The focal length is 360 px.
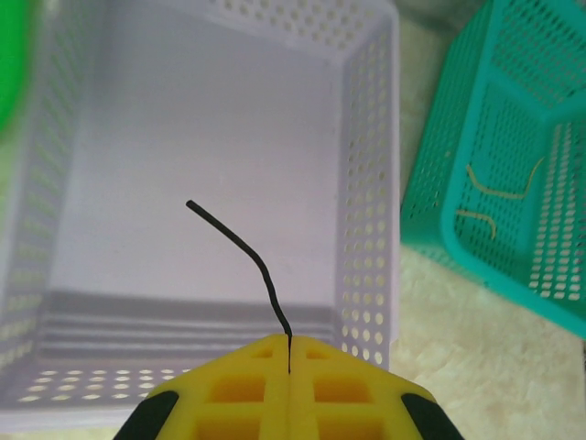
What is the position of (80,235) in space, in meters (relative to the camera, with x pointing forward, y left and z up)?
(0.269, 0.156, -0.009)

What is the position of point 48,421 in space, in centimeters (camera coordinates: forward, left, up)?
(17.9, 11.9, -9.9)

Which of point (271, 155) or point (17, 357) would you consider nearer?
point (17, 357)

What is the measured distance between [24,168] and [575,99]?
24.22 inches

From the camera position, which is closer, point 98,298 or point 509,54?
point 98,298

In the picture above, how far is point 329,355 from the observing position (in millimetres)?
80

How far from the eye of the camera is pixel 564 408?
446 millimetres

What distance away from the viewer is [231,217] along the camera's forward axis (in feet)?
1.034

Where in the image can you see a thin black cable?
[245, 247]

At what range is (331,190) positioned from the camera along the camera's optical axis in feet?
1.173

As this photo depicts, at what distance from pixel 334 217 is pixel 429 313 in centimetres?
15.2

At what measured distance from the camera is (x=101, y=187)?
0.279 meters

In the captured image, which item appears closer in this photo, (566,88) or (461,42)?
(461,42)

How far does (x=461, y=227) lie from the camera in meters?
0.418

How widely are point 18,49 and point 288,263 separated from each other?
24.0 cm

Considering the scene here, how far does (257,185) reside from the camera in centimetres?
32.9

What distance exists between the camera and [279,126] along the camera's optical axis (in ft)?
1.135

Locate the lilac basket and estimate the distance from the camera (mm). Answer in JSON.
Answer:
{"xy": [365, 228], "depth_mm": 313}

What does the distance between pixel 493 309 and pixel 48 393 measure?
1.442 ft
